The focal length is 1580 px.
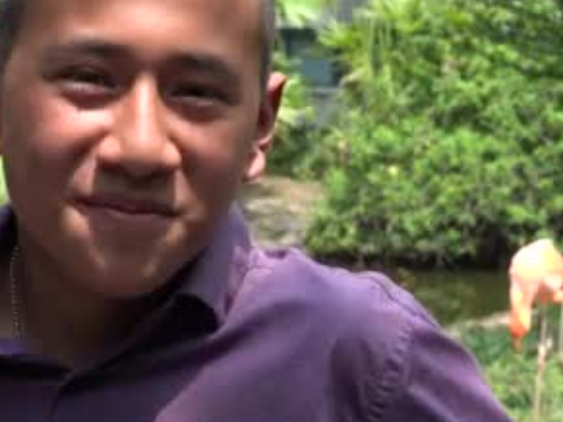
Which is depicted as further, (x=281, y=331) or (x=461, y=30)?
(x=461, y=30)

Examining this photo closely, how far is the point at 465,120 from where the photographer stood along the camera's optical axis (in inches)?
589

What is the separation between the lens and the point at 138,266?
1.18 meters

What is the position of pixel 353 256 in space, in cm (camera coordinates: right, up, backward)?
(67, -43, -1486)

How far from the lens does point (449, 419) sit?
1151mm

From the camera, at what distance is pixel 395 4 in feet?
54.6

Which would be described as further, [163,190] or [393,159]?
[393,159]

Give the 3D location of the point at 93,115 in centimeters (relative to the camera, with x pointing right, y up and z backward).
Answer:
(-14, 7, -116)

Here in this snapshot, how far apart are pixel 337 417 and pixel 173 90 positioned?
0.27m

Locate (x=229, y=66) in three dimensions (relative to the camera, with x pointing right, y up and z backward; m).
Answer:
(-0.04, 0.11, -1.19)

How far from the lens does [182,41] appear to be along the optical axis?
117 centimetres

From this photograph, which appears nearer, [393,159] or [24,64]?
[24,64]

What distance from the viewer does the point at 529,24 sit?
28.3 feet

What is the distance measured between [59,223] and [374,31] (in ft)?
50.0

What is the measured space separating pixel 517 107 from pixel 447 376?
44.8 ft

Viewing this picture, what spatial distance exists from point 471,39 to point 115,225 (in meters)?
8.81

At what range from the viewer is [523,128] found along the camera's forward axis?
1457 cm

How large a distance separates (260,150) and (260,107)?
0.14ft

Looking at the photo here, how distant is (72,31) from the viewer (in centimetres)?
118

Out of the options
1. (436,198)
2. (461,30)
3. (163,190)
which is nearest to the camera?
(163,190)

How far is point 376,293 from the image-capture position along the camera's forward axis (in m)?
1.20

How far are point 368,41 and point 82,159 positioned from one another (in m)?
15.1

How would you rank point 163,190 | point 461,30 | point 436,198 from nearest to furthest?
point 163,190
point 461,30
point 436,198
